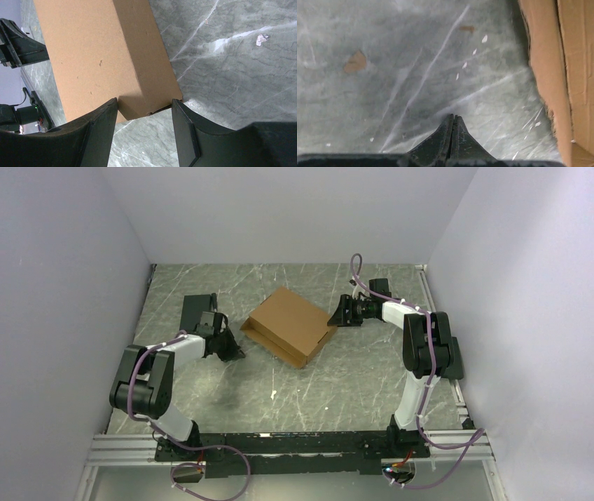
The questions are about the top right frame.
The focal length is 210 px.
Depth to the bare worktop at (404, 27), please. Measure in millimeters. approximately 105 millimetres
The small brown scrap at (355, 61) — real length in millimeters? approximately 13 millimetres
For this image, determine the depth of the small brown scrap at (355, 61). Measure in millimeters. approximately 101 millimetres
